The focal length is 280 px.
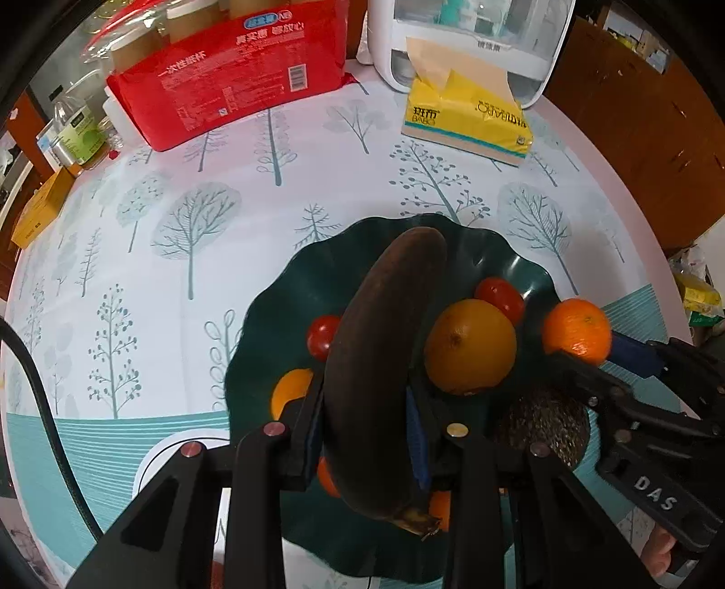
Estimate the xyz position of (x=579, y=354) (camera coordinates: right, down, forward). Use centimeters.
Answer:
(11.3, 2.5, 10.9)

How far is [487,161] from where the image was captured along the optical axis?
0.247m

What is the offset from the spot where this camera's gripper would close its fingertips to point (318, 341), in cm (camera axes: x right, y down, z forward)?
(-2.4, -1.5, 2.5)

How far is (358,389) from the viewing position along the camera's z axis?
101 millimetres

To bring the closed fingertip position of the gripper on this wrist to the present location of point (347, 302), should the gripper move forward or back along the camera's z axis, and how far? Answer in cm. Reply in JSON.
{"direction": "forward", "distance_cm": 5.3}

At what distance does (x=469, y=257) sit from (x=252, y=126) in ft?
0.948

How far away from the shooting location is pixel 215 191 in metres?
0.229

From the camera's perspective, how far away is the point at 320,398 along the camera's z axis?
10.4 cm

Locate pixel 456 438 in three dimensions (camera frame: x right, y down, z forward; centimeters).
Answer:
(3.0, 4.1, 7.6)

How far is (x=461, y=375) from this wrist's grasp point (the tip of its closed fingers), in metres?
0.051

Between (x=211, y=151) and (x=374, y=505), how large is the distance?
354 millimetres

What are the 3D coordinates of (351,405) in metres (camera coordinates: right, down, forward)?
(-0.004, 0.037, 0.099)

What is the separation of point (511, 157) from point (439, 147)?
3.17 inches

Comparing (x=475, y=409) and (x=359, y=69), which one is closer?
(x=475, y=409)

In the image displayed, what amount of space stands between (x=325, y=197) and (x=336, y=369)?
0.551 feet

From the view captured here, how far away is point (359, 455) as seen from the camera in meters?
0.095

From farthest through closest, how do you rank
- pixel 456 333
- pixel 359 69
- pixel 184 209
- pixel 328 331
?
pixel 359 69 > pixel 184 209 > pixel 328 331 > pixel 456 333

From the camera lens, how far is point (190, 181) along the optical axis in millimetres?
236

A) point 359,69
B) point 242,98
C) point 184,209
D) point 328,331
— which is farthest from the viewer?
point 359,69

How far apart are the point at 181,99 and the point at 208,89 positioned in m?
0.034

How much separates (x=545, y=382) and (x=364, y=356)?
0.109 m

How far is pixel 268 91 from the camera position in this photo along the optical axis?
0.253 m

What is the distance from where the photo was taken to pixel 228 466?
69 millimetres

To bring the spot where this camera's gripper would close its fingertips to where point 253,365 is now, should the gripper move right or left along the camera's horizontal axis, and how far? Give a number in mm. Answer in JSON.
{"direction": "left", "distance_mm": 64}

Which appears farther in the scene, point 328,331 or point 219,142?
point 219,142

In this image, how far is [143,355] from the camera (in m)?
0.173

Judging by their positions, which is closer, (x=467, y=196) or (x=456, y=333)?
(x=456, y=333)
